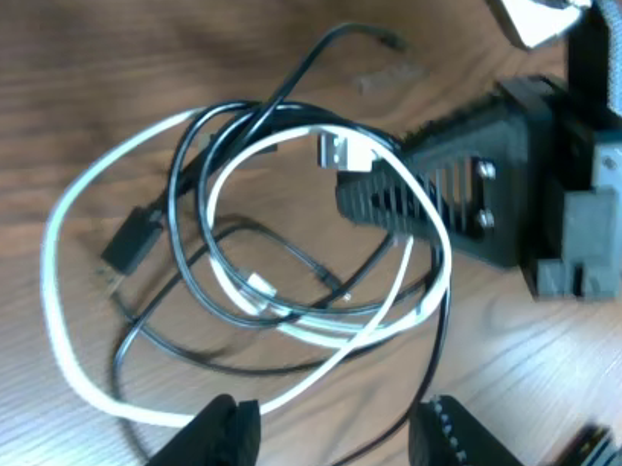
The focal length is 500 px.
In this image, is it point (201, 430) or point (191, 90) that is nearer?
point (201, 430)

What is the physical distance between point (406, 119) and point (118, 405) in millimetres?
309

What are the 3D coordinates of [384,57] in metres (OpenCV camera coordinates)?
(0.063, -0.148, 0.419)

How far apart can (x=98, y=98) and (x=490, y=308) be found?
0.374 metres

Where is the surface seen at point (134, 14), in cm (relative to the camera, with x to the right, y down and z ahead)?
(-10.7, -13.3, 30.9)

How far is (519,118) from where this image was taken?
17.9 cm

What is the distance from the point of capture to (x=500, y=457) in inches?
2.66

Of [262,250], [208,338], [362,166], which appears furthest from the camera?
[262,250]

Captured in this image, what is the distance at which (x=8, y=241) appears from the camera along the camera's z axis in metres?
0.263

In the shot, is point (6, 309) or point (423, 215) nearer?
point (423, 215)

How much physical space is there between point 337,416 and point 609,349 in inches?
16.18

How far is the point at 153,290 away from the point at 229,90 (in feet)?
0.463

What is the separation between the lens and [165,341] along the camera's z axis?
11.84 inches

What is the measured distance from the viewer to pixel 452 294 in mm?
439

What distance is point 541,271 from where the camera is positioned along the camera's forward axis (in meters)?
0.175

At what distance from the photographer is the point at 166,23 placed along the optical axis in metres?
0.319

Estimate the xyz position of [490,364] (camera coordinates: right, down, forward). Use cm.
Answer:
(17.1, 12.6, 46.1)

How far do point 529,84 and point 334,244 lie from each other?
0.193 m

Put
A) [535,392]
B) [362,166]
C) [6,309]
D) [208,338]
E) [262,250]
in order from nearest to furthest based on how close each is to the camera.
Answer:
[362,166] < [6,309] < [208,338] < [262,250] < [535,392]

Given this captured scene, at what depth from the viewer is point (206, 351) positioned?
314 millimetres

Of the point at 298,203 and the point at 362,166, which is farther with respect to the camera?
the point at 298,203

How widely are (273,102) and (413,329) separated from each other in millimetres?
268

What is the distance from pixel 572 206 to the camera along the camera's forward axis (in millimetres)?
162
